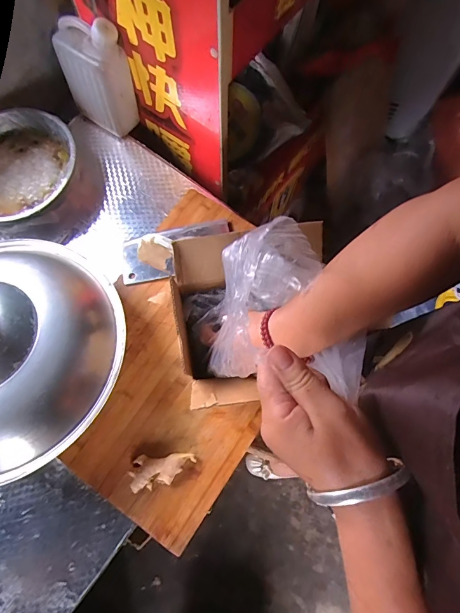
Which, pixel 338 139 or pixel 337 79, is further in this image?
pixel 338 139

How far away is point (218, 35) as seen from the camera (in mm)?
447

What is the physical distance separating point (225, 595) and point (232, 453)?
87.2 centimetres

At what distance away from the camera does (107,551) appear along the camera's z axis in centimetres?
51.7

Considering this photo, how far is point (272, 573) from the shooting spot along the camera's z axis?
114.1cm

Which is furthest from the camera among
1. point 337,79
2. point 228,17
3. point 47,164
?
point 337,79

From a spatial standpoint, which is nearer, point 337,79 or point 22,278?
point 22,278

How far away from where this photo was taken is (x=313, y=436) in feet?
0.74

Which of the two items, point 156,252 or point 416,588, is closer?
point 416,588

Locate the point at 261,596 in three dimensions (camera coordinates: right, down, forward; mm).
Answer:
(95, 876, 1106)

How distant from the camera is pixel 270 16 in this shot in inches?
22.12

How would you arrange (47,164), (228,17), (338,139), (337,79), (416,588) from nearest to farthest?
(416,588) → (228,17) → (47,164) → (337,79) → (338,139)

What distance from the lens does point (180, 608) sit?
3.587 feet

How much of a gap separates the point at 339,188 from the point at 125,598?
1458 mm

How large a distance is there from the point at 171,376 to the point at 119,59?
20.10 inches

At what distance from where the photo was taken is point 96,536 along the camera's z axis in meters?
0.52

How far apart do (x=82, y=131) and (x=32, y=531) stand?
68.3 centimetres

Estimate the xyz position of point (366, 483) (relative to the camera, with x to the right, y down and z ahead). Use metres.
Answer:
(0.082, 0.106, 0.219)

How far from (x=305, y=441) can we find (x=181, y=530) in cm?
38.1

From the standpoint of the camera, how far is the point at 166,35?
1.636ft

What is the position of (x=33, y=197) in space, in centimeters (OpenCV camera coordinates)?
(-33.9, -18.8, 63.4)

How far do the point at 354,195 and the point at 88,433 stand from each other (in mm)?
1126

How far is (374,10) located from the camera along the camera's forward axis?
35.04 inches
